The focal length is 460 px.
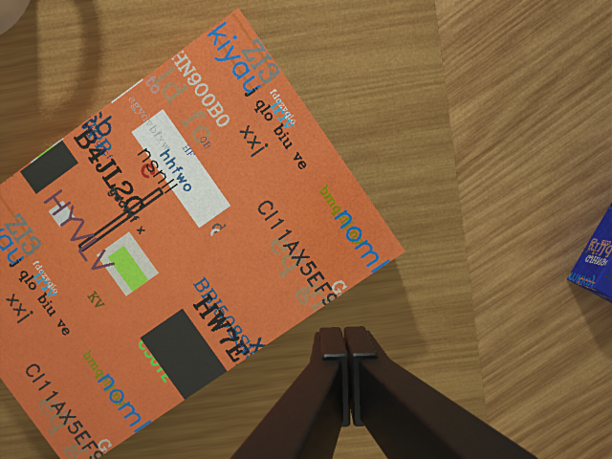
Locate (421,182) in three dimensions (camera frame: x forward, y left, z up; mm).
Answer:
(255, -63, 26)

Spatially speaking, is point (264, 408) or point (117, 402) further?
point (264, 408)

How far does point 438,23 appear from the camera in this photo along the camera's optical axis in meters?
0.249

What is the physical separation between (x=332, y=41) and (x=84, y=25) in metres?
0.136

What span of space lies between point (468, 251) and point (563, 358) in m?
0.081

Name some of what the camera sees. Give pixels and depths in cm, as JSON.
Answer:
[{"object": "book", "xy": [173, 242], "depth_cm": 22.7}]

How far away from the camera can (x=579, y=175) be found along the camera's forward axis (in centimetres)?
25.3

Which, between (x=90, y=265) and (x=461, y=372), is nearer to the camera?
(x=90, y=265)

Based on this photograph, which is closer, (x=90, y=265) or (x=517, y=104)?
(x=90, y=265)

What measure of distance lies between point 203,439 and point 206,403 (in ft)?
0.072

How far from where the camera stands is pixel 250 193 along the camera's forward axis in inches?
8.81

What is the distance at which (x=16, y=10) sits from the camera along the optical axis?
0.251 meters

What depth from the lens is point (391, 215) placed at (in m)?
0.257

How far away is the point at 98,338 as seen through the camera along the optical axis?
232mm

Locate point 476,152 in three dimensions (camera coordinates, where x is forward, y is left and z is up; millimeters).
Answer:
(254, -93, 42)

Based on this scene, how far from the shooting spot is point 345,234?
0.734ft

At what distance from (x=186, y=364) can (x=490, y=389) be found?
0.554ft

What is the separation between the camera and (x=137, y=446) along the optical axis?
0.895 feet
